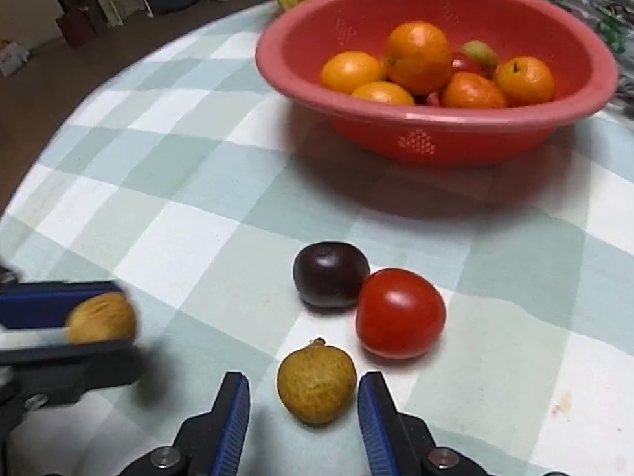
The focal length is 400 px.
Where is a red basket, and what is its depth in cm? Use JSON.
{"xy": [436, 119], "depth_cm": 12.5}
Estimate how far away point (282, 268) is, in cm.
17.7
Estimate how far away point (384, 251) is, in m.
0.170
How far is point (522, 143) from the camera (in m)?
0.154
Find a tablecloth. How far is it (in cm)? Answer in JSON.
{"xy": [624, 352], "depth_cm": 12.0}
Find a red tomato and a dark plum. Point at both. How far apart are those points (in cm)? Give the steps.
Red tomato: at (401, 313), depth ~ 12.6 cm
Dark plum: at (329, 275), depth ~ 14.5 cm
Difference across the image ~ 2.5 cm
Depth difference = 14.5 - 12.6 = 1.9 cm
Distance = sqrt(difference across the image**2 + depth difference**2) = sqrt(2.5**2 + 1.9**2) = 3.1 cm
